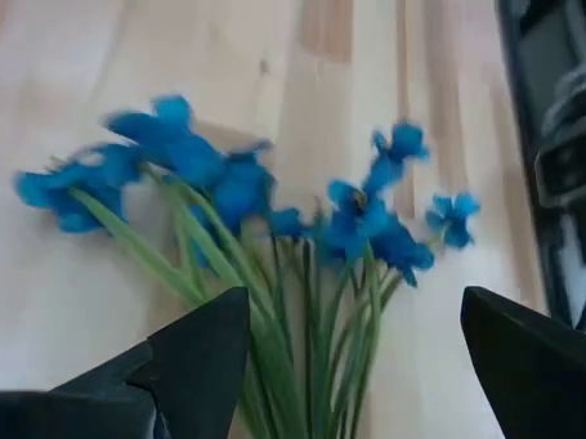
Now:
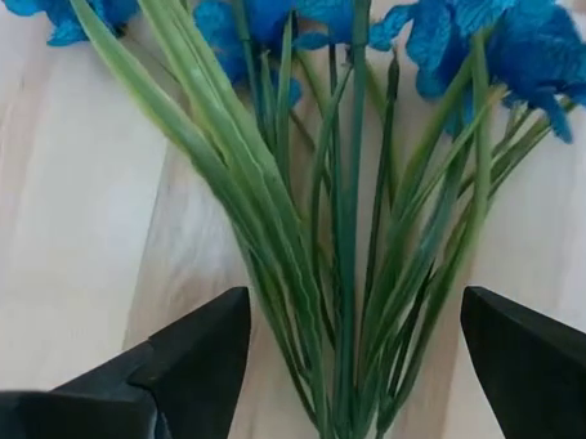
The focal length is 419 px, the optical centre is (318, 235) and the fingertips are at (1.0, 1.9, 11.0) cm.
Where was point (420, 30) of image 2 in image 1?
[326, 230]
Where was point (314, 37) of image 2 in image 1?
[260, 232]
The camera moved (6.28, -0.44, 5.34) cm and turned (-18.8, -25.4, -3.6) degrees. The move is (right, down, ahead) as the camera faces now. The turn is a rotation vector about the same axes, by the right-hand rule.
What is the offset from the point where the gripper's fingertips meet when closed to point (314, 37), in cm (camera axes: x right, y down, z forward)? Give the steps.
In image 1: (260, 232)
Lens distortion: small
Corrected for the turn = (260, 232) rotated by (18.8, 25.4, 3.6) degrees = (459, 86)
Shift in x = 459 - 314 = 145 px
Pixels from centre = 459 - 318 = 141 px
Depth = (focal length * move right - pixels from centre * move ahead) / shift = (419 * 6.28 - 141 * 5.34) / 145 = (2631.32 - 752.94) / 145 = 1878.38 / 145 = 13.0 cm
Right of the camera = (x - centre x) * depth / focal length = (314 - 318) * 13.0 / 419 = -0.1 cm
Down from the camera = (y - centre y) * depth / focal length = (37 - 235) * 13.0 / 419 = -6.1 cm
Offset = (right, down, depth) - fingertips = (-0.1, -6.1, 13.0) - (1.0, 1.9, 11.0) = (-1.1, -8.0, 2.0) cm
Is that point where the fingertips would close? no
